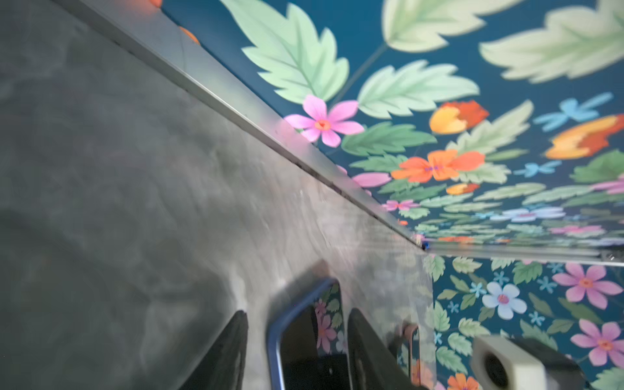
- larger camera distance the point at (206, 23) or the point at (266, 85): point at (266, 85)
- viewer distance to the point at (273, 165) (mm): 135
- closer one (the point at (538, 332), the point at (62, 281)): point at (62, 281)
- more remote of the point at (457, 234) and the point at (202, 56): point at (457, 234)
